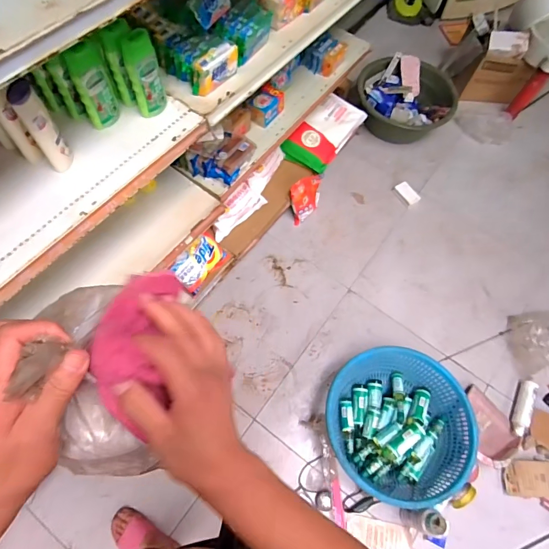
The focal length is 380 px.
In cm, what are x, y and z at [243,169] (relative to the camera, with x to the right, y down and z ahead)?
(-9.2, -31.0, 113.0)

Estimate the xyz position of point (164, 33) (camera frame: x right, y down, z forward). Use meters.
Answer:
(-0.244, -0.532, 0.846)

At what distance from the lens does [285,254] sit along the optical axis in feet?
4.879

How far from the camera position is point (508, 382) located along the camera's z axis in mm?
1325

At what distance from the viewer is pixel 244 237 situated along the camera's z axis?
4.653 feet

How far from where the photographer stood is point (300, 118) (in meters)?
1.244

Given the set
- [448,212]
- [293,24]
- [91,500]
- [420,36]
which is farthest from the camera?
[420,36]

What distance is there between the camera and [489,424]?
1.254 metres

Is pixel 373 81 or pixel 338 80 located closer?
pixel 338 80

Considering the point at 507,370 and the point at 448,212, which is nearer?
the point at 507,370

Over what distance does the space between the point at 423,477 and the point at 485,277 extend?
779 mm

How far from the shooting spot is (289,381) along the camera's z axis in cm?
132.3

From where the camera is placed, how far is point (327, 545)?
0.295m

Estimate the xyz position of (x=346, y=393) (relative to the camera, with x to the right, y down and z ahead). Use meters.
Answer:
(0.239, 0.394, 1.273)

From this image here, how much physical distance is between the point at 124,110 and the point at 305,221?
857 mm

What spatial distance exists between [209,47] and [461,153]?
135.6cm

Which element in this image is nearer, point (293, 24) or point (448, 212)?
point (293, 24)

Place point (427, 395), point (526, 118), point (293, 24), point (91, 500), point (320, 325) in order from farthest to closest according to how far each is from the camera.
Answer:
point (526, 118)
point (320, 325)
point (427, 395)
point (91, 500)
point (293, 24)

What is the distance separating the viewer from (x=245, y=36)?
0.855 metres

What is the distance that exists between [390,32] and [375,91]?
56.0 centimetres

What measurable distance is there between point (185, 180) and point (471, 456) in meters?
1.153

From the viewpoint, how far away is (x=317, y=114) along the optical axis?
1531 millimetres

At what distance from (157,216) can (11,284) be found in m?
0.466
